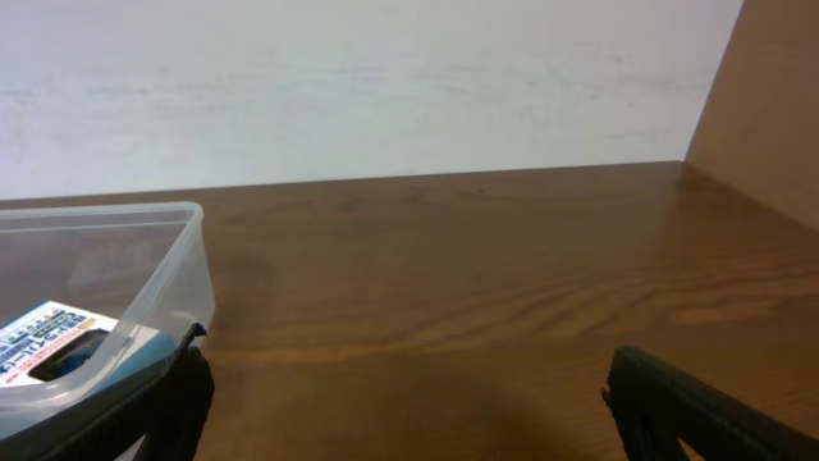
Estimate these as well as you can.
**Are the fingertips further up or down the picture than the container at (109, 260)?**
In the picture, the fingertips appear further down.

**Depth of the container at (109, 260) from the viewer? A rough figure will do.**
Depth: 36 cm.

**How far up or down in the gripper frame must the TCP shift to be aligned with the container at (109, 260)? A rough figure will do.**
Shift 10 cm down.

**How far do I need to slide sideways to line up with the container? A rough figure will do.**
26 cm to the left, approximately.

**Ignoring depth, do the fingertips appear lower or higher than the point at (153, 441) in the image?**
In the image, the fingertips appear higher than the point at (153, 441).

